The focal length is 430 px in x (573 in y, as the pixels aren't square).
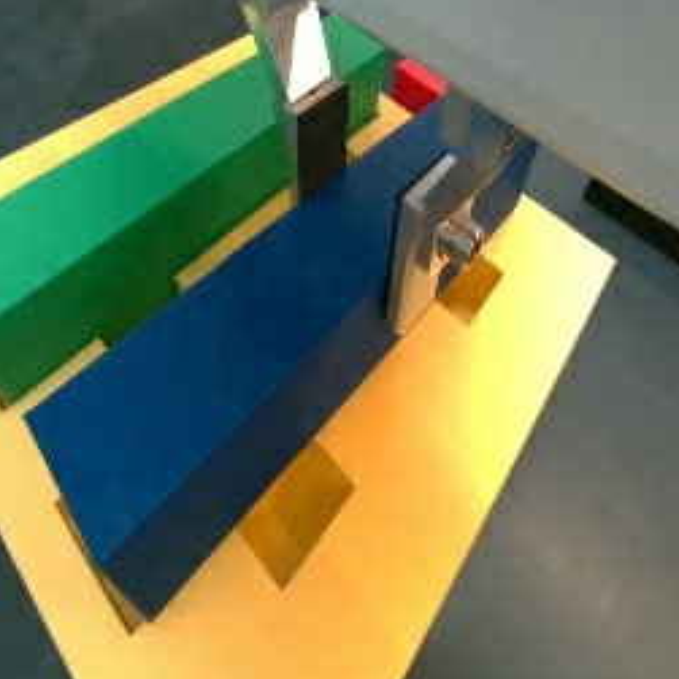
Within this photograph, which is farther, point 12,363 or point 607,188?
point 607,188

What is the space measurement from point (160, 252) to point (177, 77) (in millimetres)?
116

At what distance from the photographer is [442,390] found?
0.506 feet

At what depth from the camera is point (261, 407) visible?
0.10m

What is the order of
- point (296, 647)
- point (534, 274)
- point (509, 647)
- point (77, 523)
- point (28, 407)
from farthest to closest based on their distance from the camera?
point (534, 274), point (509, 647), point (28, 407), point (296, 647), point (77, 523)

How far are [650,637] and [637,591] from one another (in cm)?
1.3

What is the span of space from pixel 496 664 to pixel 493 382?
0.272 ft

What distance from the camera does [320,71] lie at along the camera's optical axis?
130mm

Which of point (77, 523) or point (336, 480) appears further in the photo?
point (336, 480)

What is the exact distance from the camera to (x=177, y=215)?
156 millimetres

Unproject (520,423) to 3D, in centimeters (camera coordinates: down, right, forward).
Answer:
(2.2, 6.4, 15.1)

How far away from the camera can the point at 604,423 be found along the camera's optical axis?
22.1 cm

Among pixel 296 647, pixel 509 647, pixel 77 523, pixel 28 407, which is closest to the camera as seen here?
pixel 77 523

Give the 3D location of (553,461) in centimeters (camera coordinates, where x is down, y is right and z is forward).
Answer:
(4.5, 10.5, 20.8)

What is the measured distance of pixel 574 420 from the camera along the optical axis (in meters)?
0.22

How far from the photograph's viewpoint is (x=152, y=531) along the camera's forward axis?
0.301 feet

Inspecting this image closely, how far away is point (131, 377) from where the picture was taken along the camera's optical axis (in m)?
0.10

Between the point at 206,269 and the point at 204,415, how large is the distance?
0.266 feet

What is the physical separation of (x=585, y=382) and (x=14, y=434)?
0.26 m

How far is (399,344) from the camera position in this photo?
6.39 inches

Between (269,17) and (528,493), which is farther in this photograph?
(528,493)

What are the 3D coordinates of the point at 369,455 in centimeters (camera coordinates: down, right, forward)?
(2.9, 1.0, 14.0)

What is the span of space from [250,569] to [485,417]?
88 millimetres
